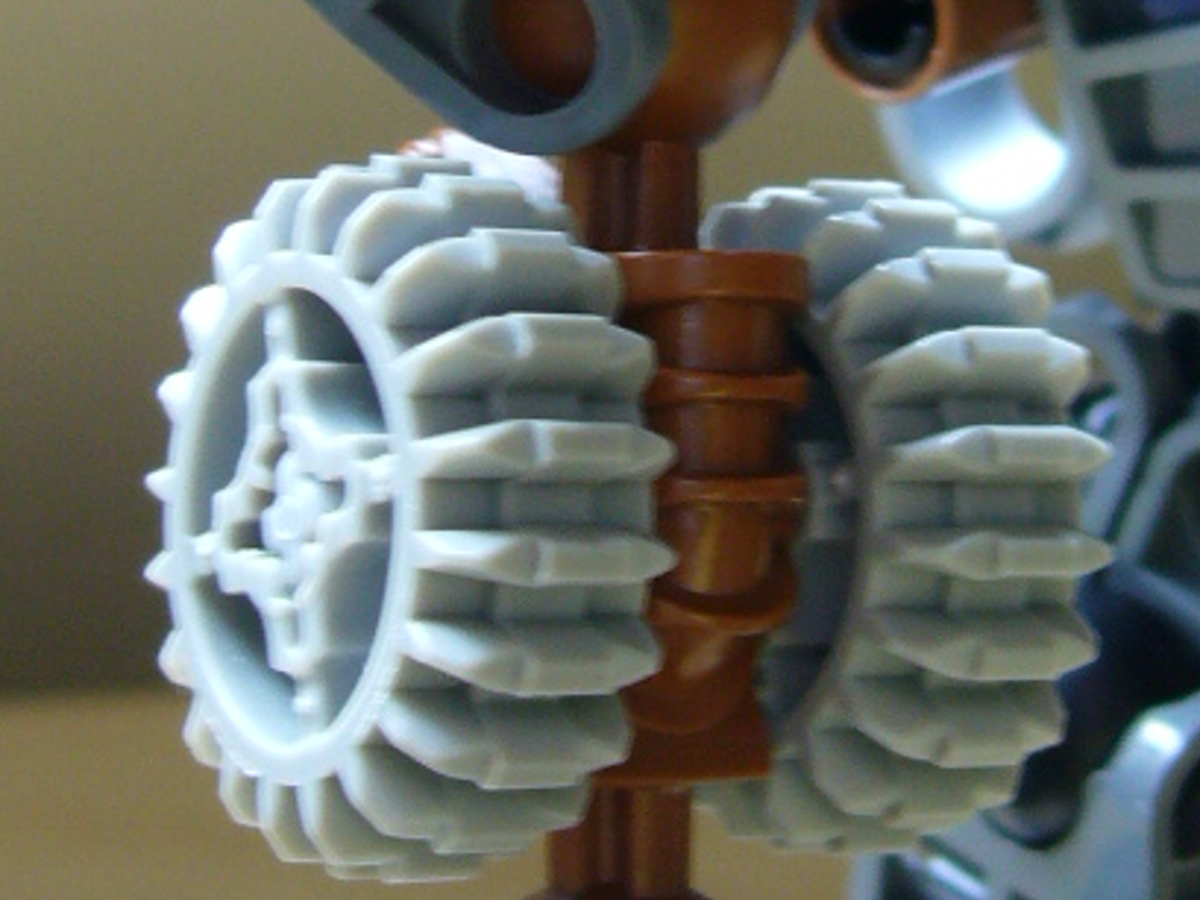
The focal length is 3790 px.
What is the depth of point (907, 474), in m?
0.121
